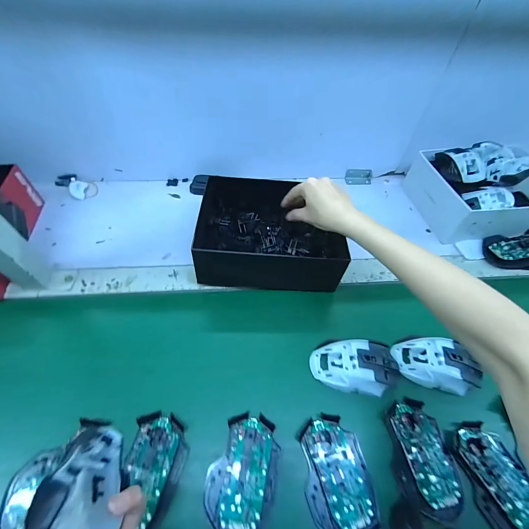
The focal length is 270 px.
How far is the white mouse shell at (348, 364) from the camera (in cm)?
36.8
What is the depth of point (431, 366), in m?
0.360
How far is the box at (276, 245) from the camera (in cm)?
48.2
